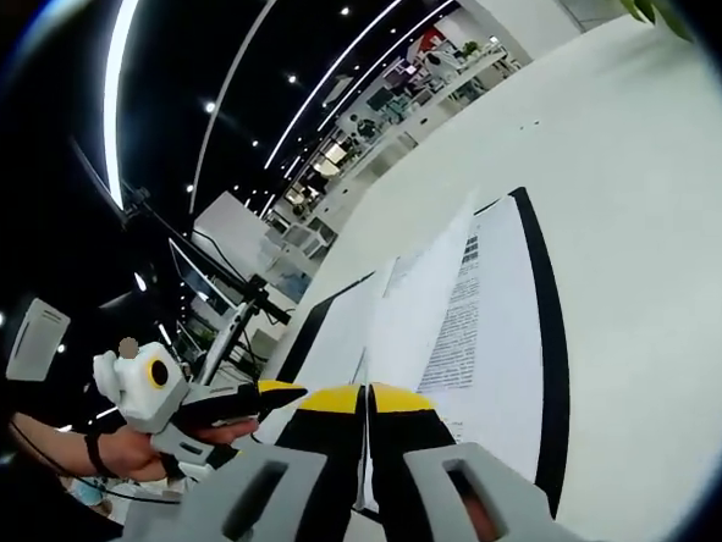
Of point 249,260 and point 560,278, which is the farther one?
point 249,260

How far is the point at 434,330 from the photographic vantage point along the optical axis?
0.689 feet

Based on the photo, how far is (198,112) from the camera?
238.2 centimetres

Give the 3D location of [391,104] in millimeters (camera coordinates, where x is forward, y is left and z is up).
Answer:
(4708, -657, 3597)

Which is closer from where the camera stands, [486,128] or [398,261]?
[398,261]

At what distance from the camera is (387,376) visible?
0.690ft

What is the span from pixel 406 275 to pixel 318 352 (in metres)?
0.190

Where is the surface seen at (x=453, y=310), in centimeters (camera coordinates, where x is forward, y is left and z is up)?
(20.7, -7.8, -3.3)

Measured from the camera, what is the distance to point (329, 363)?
0.329 meters

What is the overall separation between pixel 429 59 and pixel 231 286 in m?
4.500

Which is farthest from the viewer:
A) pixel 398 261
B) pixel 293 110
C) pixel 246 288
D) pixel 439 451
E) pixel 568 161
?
pixel 293 110

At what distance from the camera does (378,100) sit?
474.7 centimetres

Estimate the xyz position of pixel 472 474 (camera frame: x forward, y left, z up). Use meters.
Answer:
(0.048, -0.030, -0.054)

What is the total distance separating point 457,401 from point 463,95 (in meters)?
4.635

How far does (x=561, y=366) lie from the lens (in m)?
0.106

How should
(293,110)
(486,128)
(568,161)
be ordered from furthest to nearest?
1. (293,110)
2. (486,128)
3. (568,161)

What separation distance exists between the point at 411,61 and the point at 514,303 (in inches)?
208.96

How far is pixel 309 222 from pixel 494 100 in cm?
295.1

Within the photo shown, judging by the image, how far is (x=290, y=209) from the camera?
532.5cm

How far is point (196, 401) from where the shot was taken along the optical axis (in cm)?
19.1

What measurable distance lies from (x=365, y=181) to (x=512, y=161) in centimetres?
258.7

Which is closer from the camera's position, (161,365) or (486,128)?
(161,365)

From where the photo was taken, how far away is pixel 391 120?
4921 mm
